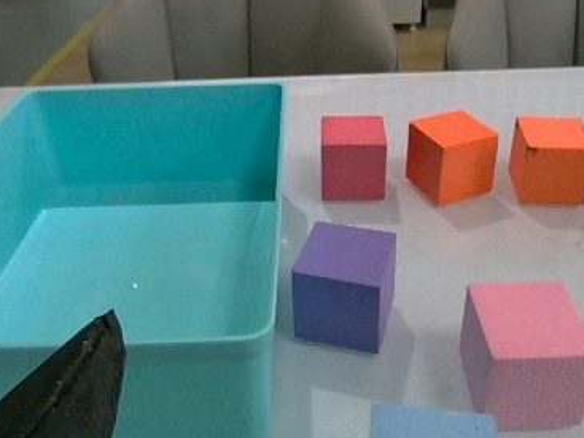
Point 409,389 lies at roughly 41.0 cm from the camera.
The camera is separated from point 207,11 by 102.8 cm.
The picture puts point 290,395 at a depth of 40.9 cm.
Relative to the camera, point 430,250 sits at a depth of 52.9 cm.
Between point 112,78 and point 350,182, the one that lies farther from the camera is point 112,78.
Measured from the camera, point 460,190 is 57.5 cm away.
